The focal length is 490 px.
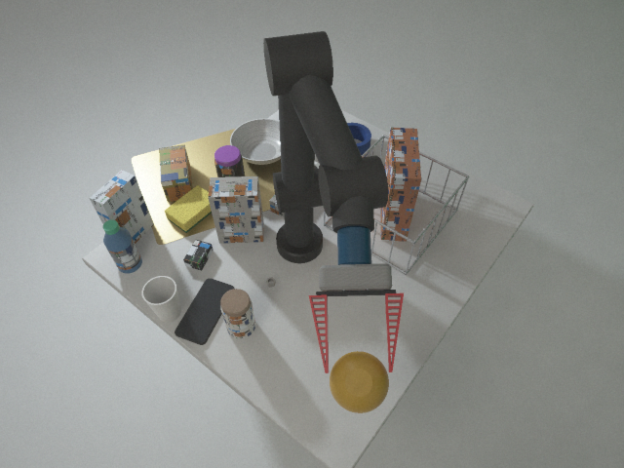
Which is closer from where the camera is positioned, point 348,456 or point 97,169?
point 348,456

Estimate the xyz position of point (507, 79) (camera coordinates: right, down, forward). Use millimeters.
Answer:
(1086, -858, 2728)

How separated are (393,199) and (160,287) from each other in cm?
52.6

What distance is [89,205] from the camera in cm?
216.0

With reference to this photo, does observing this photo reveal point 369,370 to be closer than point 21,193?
Yes

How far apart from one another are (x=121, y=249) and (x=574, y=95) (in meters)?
2.540

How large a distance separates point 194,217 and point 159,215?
10.5 cm

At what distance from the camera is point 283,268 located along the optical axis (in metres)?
1.124

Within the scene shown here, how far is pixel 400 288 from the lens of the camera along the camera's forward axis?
3.582ft

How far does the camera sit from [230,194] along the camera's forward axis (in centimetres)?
104.3

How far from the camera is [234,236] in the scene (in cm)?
114.7

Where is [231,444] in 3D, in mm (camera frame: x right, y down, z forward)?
(-253, 660, 1544)

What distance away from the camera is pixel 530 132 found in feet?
8.055

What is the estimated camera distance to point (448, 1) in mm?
3265

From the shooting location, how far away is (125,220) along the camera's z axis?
3.615 ft

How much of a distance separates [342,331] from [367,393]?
1.149 ft

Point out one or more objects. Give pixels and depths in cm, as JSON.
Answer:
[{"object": "cup", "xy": [161, 293], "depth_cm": 103.7}, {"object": "jar", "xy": [228, 162], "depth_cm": 119.1}]

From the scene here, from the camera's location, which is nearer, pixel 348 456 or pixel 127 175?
pixel 348 456
